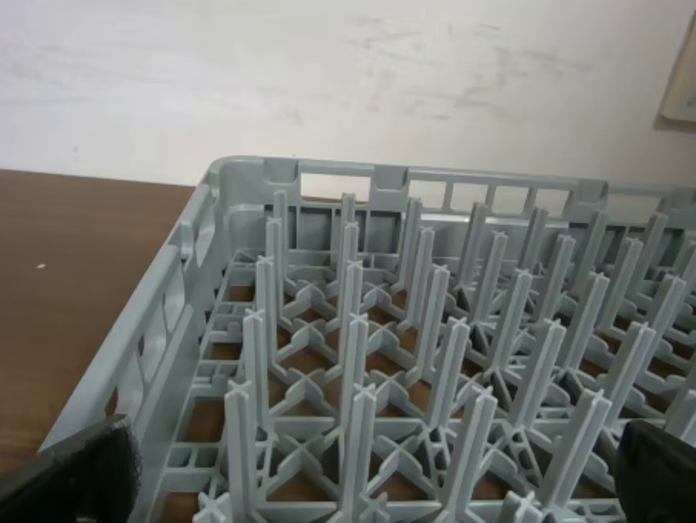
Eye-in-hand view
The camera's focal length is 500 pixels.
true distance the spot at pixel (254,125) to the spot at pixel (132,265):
9 in.
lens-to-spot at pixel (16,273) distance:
17 in.
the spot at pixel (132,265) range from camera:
18 in.
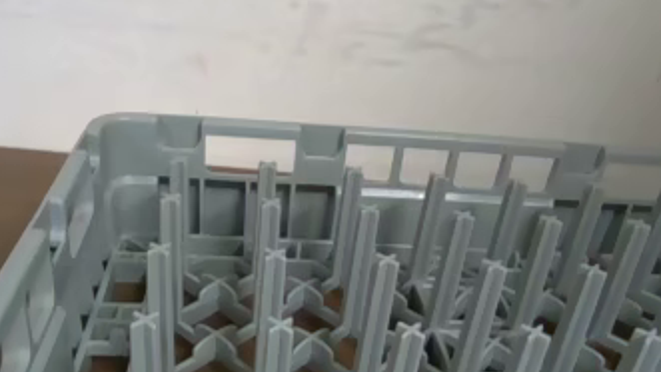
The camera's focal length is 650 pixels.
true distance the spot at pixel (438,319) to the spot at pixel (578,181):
7 in.
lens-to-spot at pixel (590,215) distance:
18 in.
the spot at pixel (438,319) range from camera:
16 in.
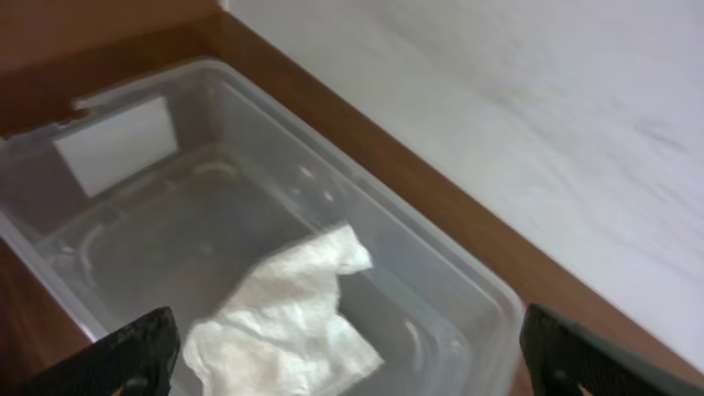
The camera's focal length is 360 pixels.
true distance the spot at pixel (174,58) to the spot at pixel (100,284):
12 in.
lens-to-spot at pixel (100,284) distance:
11 in.
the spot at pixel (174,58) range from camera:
18 in.
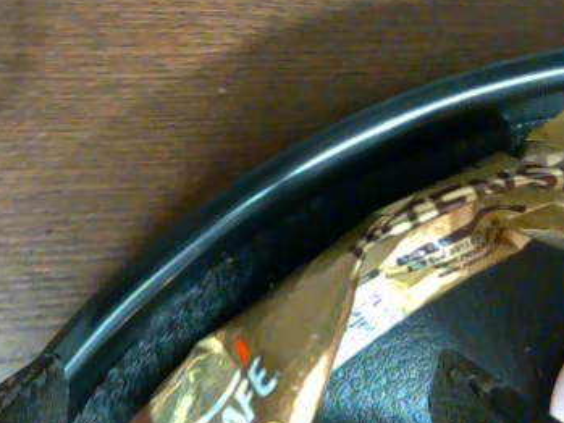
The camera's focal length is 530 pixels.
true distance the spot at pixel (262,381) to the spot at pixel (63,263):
2 in.
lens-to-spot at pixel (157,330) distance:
5 in.
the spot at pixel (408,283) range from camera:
5 in.
